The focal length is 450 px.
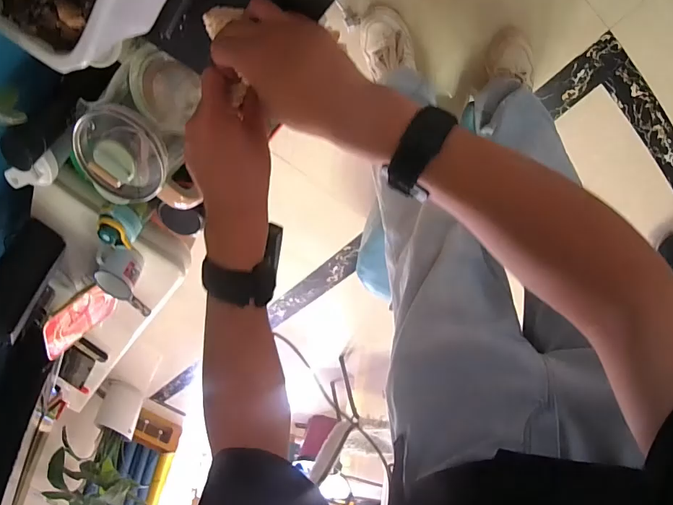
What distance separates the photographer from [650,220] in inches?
40.22

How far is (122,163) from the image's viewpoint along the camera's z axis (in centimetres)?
43.5

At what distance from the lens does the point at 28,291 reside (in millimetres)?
699

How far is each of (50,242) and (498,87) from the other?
93.4 centimetres

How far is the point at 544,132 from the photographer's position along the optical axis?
75.3 centimetres

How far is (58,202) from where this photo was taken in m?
0.68

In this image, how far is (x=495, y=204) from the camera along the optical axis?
0.829 feet

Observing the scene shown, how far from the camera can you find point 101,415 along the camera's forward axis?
284.8 centimetres

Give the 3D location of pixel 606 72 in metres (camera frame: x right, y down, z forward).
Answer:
(0.617, -0.396, 0.813)

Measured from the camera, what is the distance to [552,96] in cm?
88.2

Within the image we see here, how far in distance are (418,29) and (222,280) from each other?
2.477 feet

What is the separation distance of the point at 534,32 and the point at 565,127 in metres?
0.25

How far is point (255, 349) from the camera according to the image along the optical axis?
13.93 inches

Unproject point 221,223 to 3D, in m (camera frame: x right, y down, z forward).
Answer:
(-0.088, -0.022, 0.332)

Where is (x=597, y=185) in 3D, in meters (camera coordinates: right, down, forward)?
(0.678, -0.161, 1.001)
